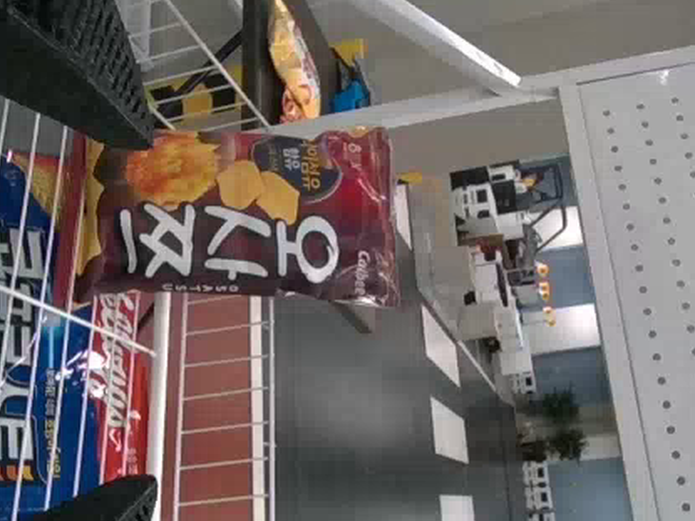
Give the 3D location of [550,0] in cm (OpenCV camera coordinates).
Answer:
(59.6, -76.3, 193.7)

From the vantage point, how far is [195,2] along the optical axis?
216.8 cm

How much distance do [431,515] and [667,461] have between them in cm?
524.9

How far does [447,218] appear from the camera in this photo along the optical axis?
23.977 feet

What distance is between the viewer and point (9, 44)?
0.125m

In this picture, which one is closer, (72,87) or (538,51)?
(72,87)

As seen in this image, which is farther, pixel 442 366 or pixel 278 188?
pixel 442 366

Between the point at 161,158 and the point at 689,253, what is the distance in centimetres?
37.6

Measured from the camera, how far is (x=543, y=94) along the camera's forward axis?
52.8 centimetres

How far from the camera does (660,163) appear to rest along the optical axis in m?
0.466

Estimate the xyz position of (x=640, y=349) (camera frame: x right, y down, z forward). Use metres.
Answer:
(0.196, 0.059, 0.422)

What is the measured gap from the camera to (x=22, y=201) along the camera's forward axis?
0.495m

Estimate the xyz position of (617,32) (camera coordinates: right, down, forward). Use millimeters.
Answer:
(831, -705, 2007)

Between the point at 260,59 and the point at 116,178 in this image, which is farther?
the point at 260,59

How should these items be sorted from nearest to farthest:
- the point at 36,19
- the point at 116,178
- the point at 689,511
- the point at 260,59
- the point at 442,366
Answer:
the point at 36,19
the point at 689,511
the point at 116,178
the point at 260,59
the point at 442,366

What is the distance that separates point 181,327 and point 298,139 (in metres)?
0.179

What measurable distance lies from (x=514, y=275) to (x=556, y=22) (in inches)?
241.52

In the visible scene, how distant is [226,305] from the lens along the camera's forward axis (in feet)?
1.869

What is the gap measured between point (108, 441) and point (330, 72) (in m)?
1.527

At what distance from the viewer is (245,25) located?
1.424 metres

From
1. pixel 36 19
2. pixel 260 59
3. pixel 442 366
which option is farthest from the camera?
pixel 442 366

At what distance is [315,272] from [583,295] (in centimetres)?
845.7

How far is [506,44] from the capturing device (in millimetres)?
2089
